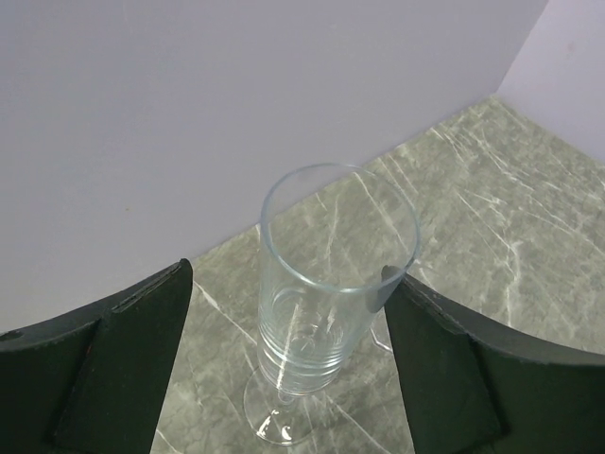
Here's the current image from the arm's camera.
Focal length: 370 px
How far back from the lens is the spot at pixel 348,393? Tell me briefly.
Estimated at 12.3 inches.
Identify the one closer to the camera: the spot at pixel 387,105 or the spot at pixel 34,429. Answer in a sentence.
The spot at pixel 34,429 is closer to the camera.
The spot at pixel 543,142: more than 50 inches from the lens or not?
no
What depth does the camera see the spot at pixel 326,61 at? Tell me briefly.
Roughly 12.2 inches from the viewpoint.
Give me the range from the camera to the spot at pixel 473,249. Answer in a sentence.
It's roughly 16.4 inches from the lens.
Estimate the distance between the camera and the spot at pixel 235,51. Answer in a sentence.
It's roughly 9.7 inches from the lens.
